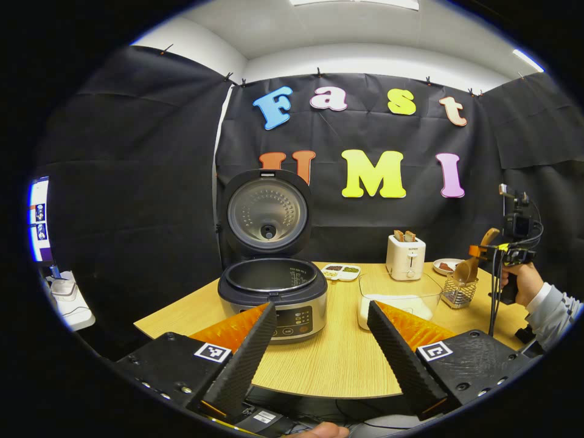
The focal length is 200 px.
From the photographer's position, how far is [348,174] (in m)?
0.913

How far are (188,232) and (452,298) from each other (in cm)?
116.3

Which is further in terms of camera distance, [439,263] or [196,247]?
[196,247]

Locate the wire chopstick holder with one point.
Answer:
(460, 295)

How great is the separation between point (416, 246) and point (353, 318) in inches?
14.03

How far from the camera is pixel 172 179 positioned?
2.766 ft

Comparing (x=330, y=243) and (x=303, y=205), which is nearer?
(x=303, y=205)

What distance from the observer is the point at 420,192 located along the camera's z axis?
32.24 inches

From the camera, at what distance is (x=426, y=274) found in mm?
616

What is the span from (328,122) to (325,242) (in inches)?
28.79

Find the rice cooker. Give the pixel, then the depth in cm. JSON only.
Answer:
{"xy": [272, 290], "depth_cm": 30.8}

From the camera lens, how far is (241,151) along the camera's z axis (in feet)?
3.432

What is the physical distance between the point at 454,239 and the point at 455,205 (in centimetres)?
21.1

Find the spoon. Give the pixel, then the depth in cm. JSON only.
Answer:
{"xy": [465, 269], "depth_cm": 32.3}

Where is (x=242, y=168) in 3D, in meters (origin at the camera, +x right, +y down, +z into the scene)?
(-0.289, -0.318, 1.047)

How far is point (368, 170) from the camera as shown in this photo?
0.886 m

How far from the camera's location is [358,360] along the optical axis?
0.247m

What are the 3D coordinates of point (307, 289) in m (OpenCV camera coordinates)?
(0.024, 0.145, 0.330)

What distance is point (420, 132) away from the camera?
796 millimetres

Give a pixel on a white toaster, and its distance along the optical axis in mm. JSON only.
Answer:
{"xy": [405, 256], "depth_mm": 563}

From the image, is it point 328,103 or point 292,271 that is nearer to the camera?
point 292,271

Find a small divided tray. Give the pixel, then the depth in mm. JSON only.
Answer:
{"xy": [341, 271], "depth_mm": 727}
